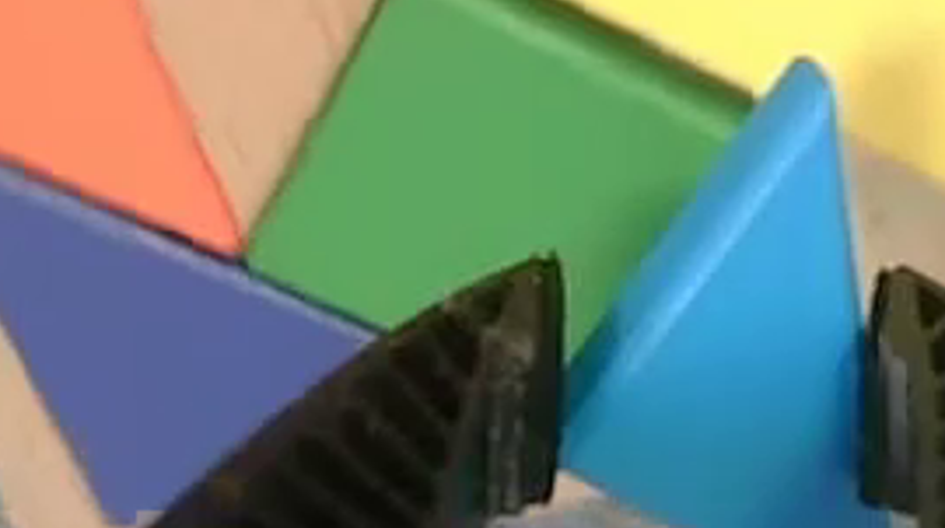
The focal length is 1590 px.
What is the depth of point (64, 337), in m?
0.157
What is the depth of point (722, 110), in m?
0.147
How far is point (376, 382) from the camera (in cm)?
10.7
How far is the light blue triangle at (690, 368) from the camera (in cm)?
11.8
